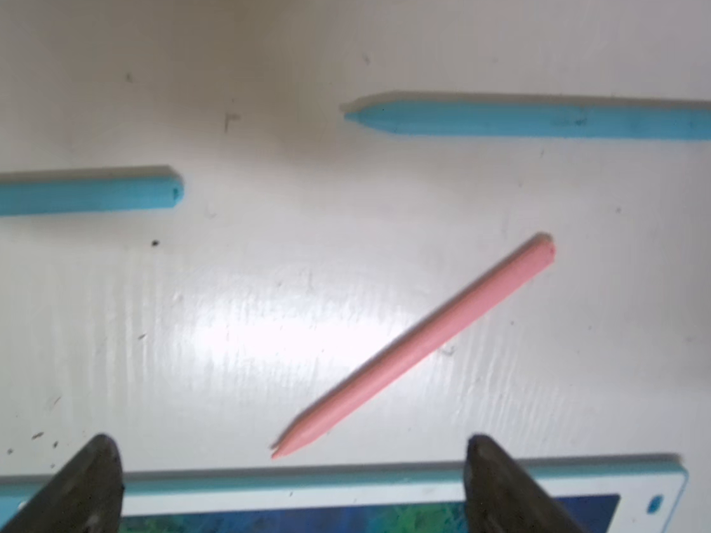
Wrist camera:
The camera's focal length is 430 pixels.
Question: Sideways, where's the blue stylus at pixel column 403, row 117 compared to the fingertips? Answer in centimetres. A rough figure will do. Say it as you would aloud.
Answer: Three centimetres to the right

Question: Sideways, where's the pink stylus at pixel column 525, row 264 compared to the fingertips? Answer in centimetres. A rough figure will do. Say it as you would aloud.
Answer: Eight centimetres to the right

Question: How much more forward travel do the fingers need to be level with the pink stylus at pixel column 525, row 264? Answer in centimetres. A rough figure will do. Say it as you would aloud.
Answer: Six centimetres

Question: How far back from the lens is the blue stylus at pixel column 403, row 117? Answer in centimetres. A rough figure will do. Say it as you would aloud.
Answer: Twelve centimetres

